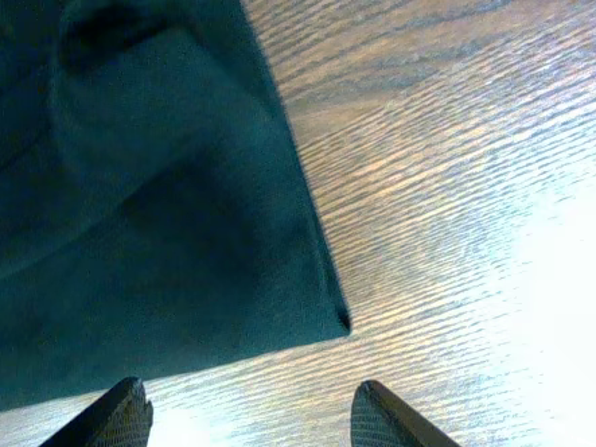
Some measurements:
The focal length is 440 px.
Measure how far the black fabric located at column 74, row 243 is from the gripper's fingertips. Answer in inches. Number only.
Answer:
4.7
